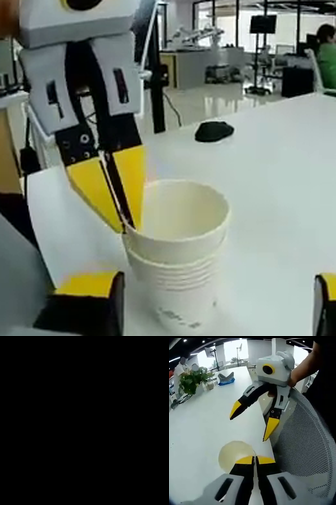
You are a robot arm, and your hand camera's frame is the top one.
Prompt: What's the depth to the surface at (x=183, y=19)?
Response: It's about 5139 millimetres away.

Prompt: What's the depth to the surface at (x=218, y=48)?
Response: It's about 4905 millimetres away.

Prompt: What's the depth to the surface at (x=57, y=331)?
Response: It's about 63 millimetres away.

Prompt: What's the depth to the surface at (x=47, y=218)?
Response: It's about 388 millimetres away.

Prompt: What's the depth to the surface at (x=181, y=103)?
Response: It's about 3866 millimetres away.

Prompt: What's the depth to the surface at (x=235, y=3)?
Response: It's about 4789 millimetres away.

